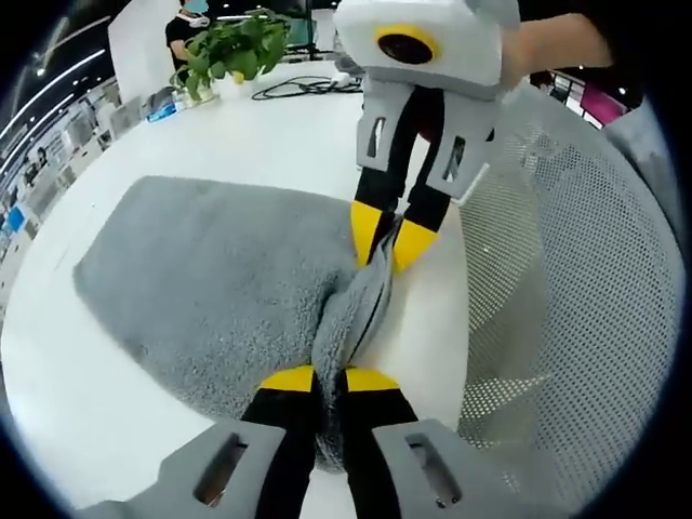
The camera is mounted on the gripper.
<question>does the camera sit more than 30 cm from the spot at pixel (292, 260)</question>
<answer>No.</answer>
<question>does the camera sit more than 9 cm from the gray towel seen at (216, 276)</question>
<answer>Yes.</answer>
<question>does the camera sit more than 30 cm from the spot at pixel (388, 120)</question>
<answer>No.</answer>
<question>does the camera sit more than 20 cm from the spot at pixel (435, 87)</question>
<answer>No.</answer>
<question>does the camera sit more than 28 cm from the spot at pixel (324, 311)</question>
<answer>No.</answer>
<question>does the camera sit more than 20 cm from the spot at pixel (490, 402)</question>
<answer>No.</answer>
